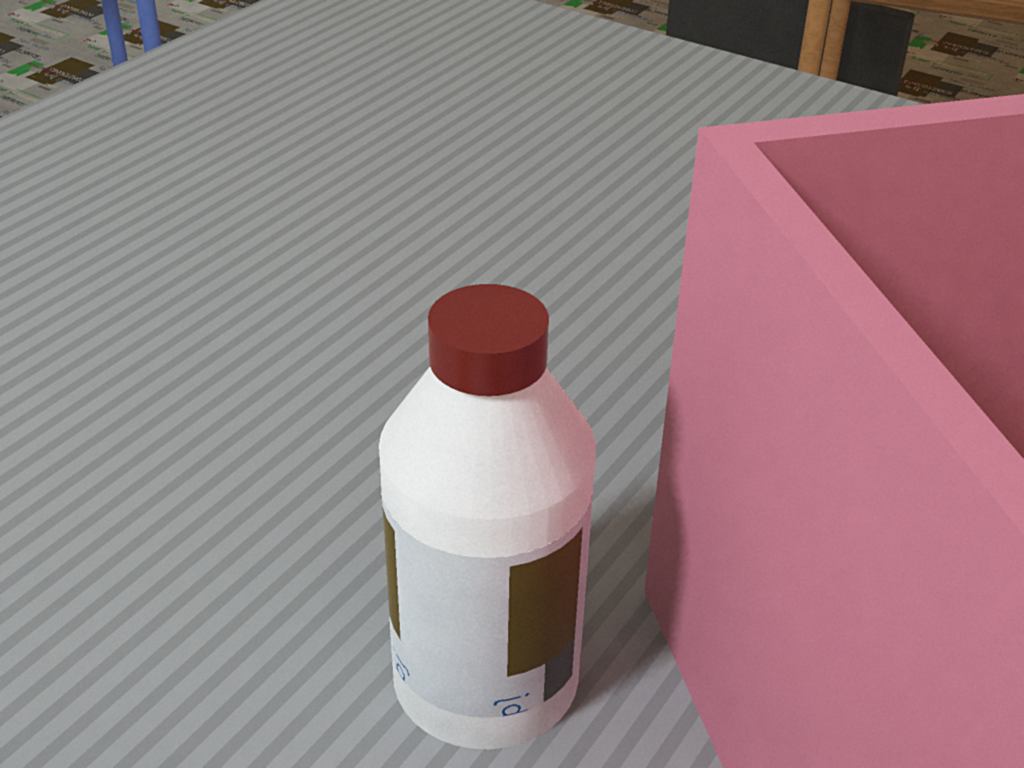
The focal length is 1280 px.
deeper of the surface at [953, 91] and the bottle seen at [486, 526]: the surface at [953, 91]
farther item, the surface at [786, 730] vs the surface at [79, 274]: the surface at [79, 274]
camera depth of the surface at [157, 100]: 0.71 metres
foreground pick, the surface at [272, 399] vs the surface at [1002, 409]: the surface at [1002, 409]
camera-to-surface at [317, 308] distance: 0.55 metres
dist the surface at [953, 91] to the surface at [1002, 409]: 2.22 metres
